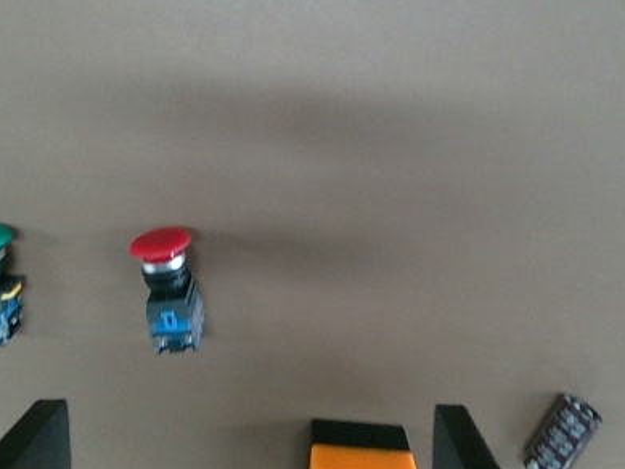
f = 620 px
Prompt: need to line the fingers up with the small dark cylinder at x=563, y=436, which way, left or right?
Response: right

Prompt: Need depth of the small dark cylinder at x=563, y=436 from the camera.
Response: 444 mm

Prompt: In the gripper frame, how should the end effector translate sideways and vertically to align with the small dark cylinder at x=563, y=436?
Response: right: 204 mm and down: 146 mm

